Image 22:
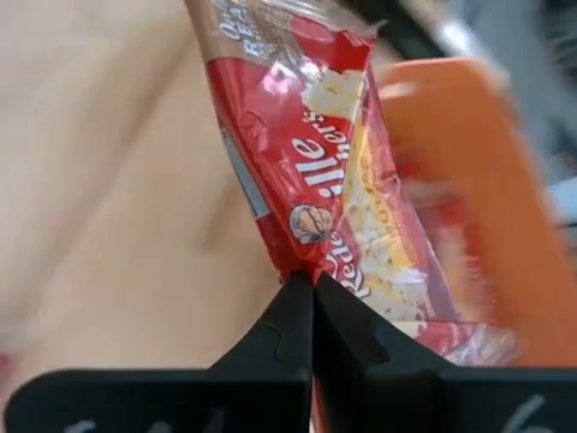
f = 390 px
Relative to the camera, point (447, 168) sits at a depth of 0.368 meters.
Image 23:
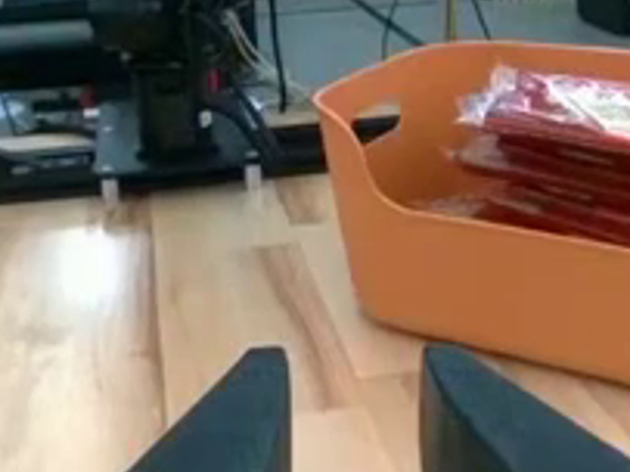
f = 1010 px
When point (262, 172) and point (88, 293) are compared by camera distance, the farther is point (262, 172).
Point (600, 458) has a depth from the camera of 0.079 meters.
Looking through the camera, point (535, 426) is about 0.085 meters away.
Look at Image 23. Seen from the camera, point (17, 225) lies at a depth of 0.691 meters.
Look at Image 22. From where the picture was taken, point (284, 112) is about 0.119 meters away.
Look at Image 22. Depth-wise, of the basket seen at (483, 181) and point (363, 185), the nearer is point (363, 185).
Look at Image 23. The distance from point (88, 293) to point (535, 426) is 0.522 meters.
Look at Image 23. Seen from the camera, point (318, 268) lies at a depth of 0.605 meters.
